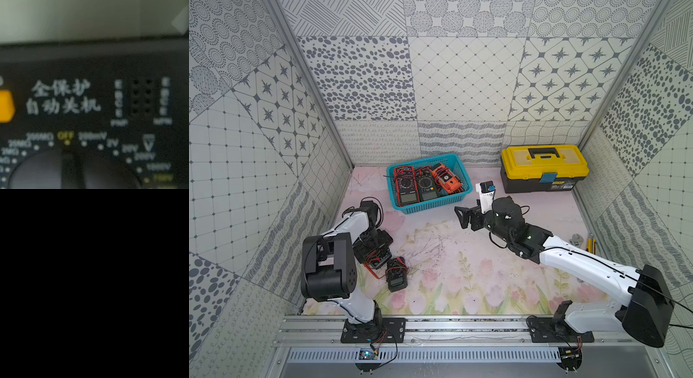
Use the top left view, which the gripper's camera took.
From the viewpoint of this shot, is the spot at pixel 27,160 under 5.7 in away? Answer: Yes
From the viewpoint of this shot, is the spot at pixel 12,147 under 2 in away? Answer: No
From the viewpoint of this shot, is the spot at pixel 118,134 under 4 in away? Answer: Yes
From the viewpoint of this shot, is the spot at pixel 111,116 under 5 in away? Answer: Yes
